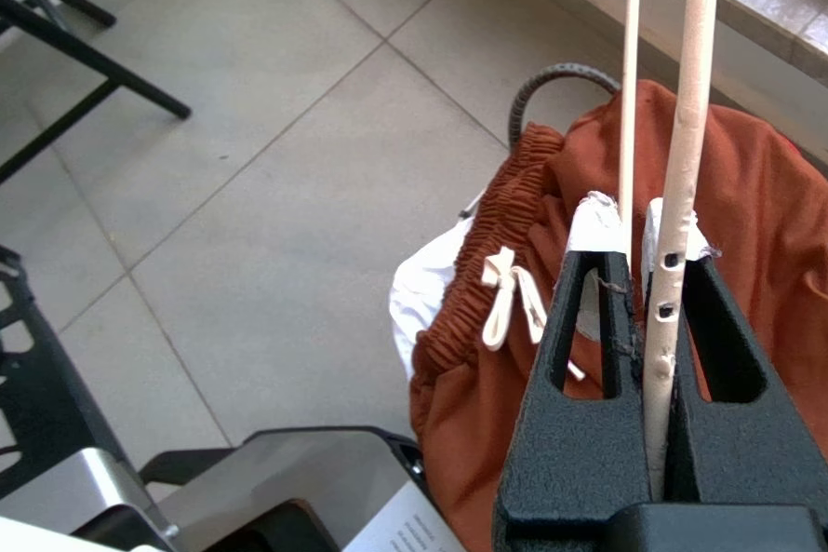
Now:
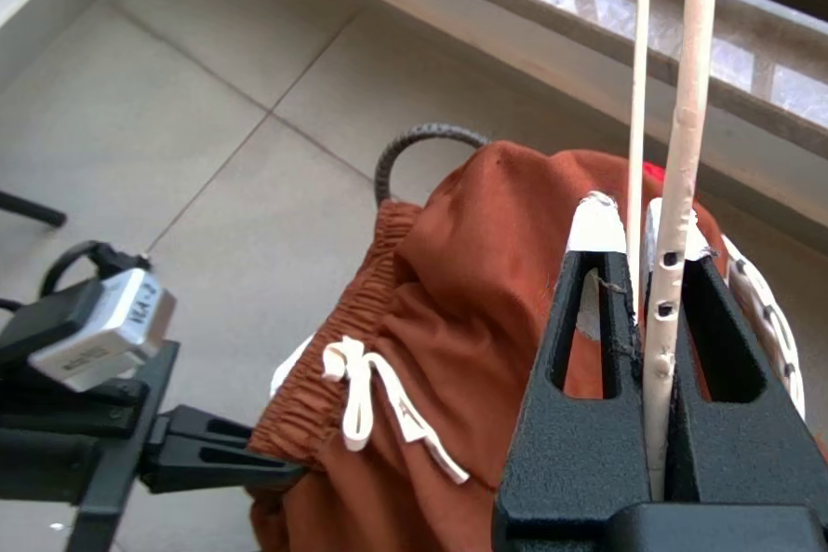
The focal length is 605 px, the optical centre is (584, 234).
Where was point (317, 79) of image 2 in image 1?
[433, 15]
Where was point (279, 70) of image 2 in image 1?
[398, 2]
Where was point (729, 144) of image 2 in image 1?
out of view
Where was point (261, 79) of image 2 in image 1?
[381, 8]
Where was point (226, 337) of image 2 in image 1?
[322, 242]
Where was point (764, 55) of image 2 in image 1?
out of view
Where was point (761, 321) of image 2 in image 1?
out of view
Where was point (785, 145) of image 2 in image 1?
out of view
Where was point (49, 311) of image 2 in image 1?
moved
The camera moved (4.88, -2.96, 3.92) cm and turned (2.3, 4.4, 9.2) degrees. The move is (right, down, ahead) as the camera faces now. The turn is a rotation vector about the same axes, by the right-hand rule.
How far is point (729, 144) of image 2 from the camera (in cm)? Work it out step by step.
Match in image 1: out of view, so can't triangulate
Estimated depth ~ 66.0 cm
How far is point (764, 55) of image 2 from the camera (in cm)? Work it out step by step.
Match in image 1: out of view, so can't triangulate
Estimated depth ~ 54.7 cm
